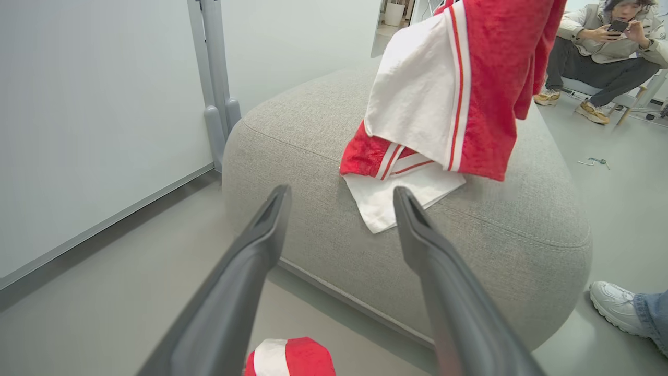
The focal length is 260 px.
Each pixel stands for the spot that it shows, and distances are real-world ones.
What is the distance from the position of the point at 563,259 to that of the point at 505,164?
0.406 ft

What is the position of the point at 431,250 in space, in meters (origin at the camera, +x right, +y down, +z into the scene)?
(0.029, 0.021, 0.075)

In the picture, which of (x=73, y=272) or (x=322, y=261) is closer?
(x=322, y=261)

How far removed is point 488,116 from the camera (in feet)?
0.813

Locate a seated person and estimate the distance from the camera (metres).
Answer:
[606, 53], 1.463 metres

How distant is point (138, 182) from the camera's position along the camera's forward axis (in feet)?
1.776

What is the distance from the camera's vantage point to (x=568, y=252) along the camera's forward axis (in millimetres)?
266

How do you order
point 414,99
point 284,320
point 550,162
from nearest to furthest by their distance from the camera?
1. point 414,99
2. point 550,162
3. point 284,320

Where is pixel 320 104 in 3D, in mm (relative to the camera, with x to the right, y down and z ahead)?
(-23, -125, 420)

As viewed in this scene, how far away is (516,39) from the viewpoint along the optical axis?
0.681ft

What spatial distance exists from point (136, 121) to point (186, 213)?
0.835 feet

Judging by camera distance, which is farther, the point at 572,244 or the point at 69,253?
the point at 69,253

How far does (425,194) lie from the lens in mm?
303

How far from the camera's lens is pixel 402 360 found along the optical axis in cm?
43.9

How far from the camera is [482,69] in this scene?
0.230 m

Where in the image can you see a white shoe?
[616,307]

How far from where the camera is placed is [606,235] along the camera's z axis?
832 mm

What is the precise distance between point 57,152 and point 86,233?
0.179 m

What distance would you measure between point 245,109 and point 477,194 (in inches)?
26.00
